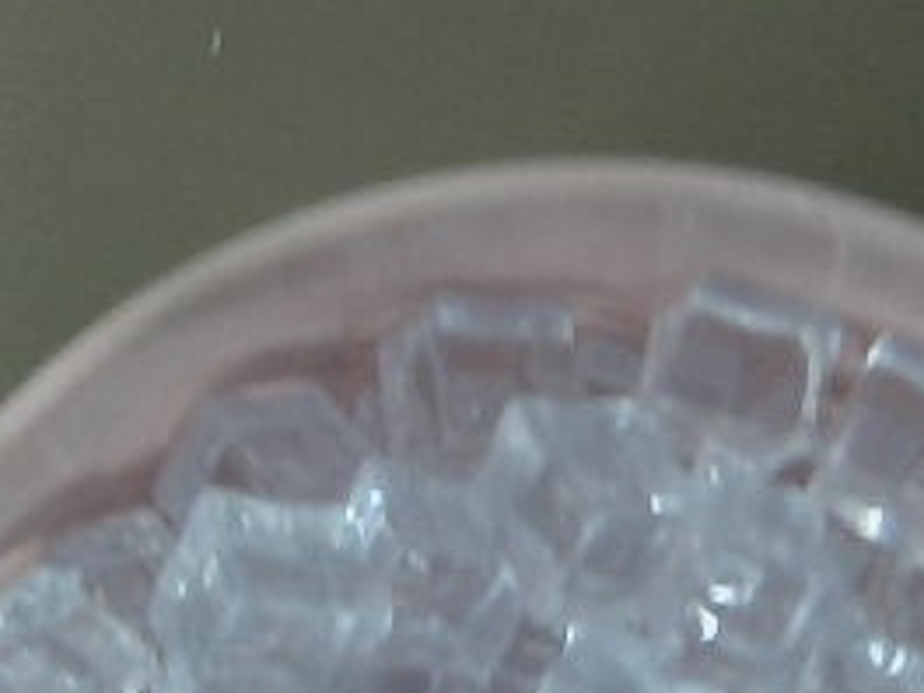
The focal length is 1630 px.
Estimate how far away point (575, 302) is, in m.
0.232
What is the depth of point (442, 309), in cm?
23.1
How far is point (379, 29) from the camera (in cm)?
28.5
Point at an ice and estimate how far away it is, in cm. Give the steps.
Pixel: (481, 348)
Opposite edges: (379, 381), (575, 381)
Span in the image = 575 - 379 = 196 px
Real span ~ 2.8 cm
Depth = focal length * real span / span in the image = 1630 * 2.8 / 196 = 23.3 cm
